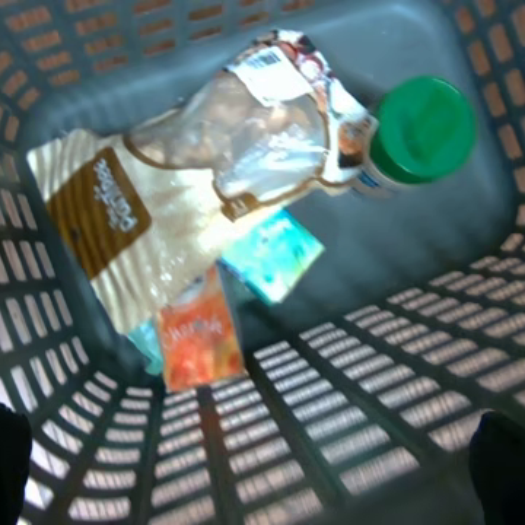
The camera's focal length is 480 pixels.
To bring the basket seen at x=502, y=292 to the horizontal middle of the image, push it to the left.
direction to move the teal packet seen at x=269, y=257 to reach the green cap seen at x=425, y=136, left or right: right
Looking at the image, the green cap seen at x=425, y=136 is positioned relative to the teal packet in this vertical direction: up.
